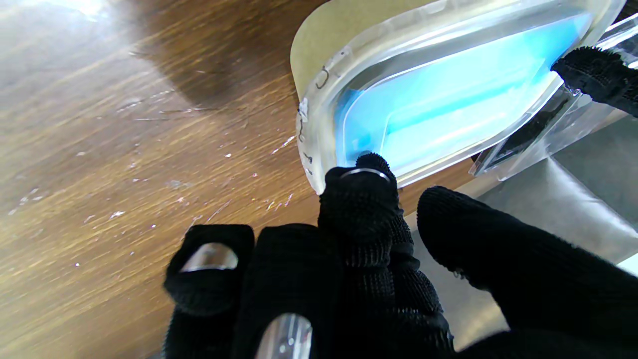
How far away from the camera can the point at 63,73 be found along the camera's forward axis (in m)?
0.09

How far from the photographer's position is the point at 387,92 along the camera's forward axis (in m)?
0.11

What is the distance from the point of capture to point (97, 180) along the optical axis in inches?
5.15

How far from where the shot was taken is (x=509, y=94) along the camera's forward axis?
0.500 ft

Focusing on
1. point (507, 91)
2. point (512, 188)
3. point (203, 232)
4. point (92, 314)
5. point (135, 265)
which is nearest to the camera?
point (203, 232)

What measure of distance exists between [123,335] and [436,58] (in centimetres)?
41.6

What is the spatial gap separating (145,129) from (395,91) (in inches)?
4.35

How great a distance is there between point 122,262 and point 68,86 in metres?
0.15

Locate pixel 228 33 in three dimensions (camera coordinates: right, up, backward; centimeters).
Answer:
(-3.7, 5.5, -10.5)

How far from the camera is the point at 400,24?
0.317 ft

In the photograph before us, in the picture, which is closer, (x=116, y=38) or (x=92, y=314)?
(x=116, y=38)

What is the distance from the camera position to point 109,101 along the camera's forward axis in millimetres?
105

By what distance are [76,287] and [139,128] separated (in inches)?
6.32

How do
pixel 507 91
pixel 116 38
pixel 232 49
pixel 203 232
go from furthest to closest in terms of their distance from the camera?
pixel 507 91, pixel 232 49, pixel 116 38, pixel 203 232

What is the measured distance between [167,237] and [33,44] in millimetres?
144

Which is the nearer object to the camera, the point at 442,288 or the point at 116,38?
the point at 116,38

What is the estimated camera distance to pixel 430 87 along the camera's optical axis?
0.393 feet

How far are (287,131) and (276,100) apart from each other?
25 millimetres

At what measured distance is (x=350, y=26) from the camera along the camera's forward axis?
109 millimetres

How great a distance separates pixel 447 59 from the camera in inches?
4.33

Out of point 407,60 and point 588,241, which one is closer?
point 407,60

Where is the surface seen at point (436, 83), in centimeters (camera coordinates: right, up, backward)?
(4.9, 4.1, -11.9)

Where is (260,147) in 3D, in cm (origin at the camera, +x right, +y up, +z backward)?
(-3.9, 1.8, -16.5)
